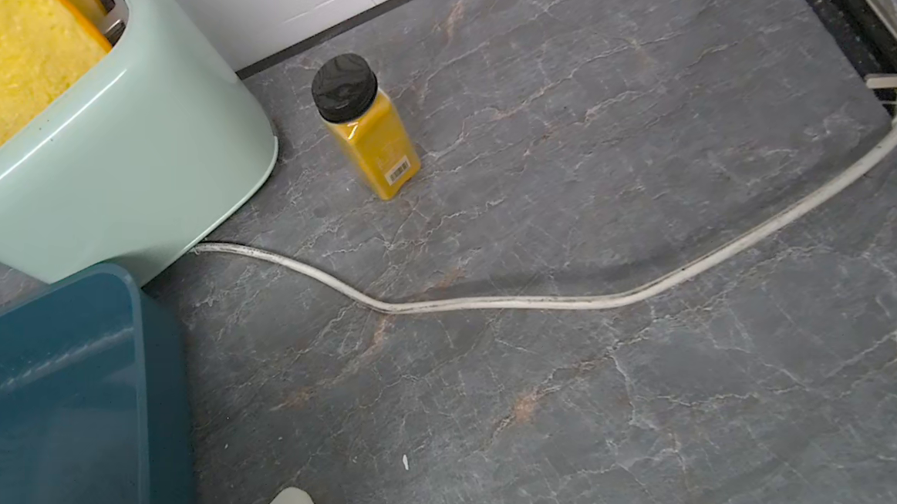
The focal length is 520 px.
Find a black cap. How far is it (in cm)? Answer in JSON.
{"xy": [344, 85], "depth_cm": 33.4}
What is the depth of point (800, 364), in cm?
28.6
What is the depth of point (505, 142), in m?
0.401
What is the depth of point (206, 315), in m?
0.447
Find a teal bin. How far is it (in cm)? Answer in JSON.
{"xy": [15, 441], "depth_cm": 46.5}
